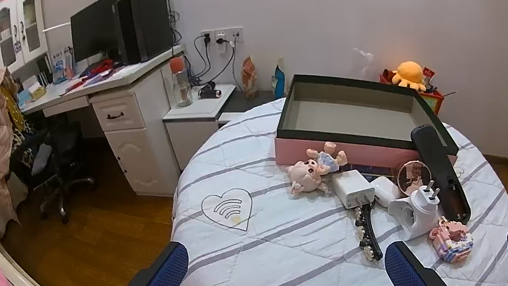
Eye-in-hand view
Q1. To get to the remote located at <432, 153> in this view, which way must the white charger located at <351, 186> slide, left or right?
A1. right

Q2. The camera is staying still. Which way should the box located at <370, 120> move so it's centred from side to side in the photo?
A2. left

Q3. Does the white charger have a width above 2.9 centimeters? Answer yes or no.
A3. yes

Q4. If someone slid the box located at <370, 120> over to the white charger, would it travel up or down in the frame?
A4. down

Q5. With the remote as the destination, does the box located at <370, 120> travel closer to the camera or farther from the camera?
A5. closer

